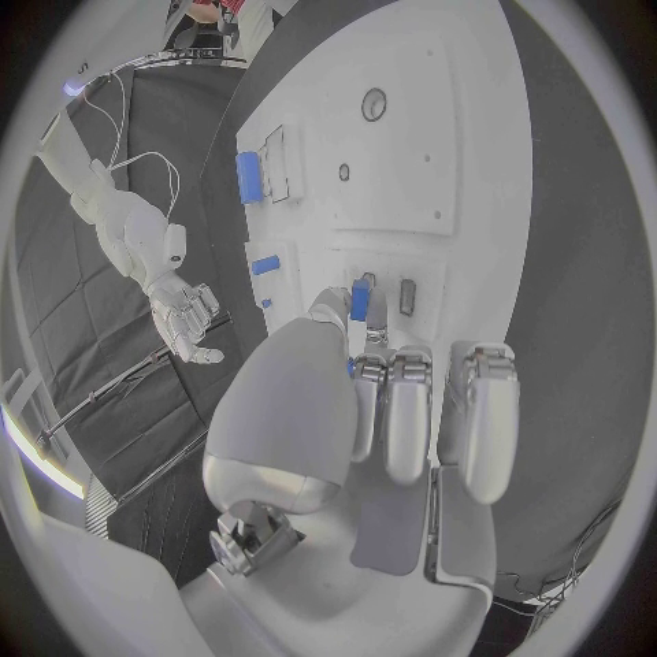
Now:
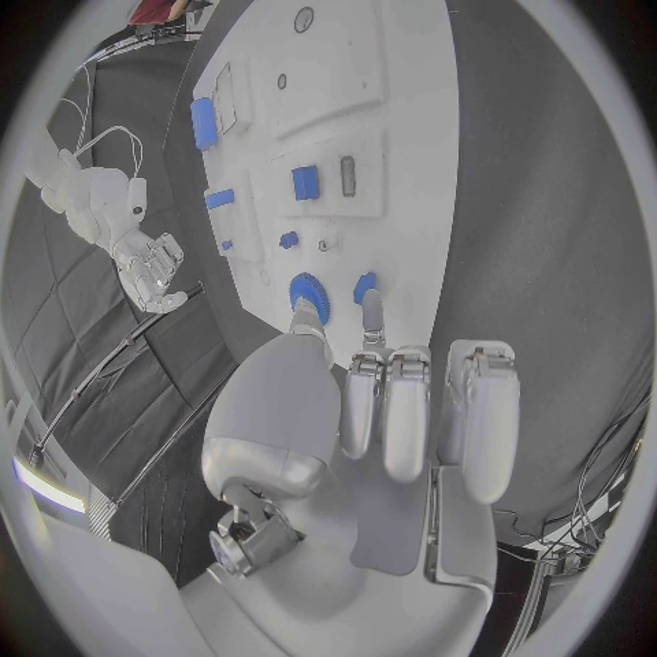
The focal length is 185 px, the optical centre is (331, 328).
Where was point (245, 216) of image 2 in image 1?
[290, 288]
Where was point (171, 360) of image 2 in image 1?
[191, 378]
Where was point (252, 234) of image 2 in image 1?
[296, 306]
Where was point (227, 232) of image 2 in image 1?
[269, 294]
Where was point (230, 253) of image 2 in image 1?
[268, 310]
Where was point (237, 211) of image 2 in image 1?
[281, 278]
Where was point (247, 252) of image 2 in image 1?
[288, 318]
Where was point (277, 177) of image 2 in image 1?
[330, 267]
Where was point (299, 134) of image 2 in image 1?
[357, 232]
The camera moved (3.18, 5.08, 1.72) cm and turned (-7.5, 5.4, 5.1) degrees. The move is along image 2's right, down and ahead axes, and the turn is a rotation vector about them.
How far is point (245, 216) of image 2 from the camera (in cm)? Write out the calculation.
Same point in image 1: (290, 288)
Lens distortion: too large to triangulate
Estimated depth: about 21.7 cm
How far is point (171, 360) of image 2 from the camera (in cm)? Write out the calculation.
Same point in image 1: (191, 378)
Lens distortion: too large to triangulate
Estimated depth: about 84.3 cm
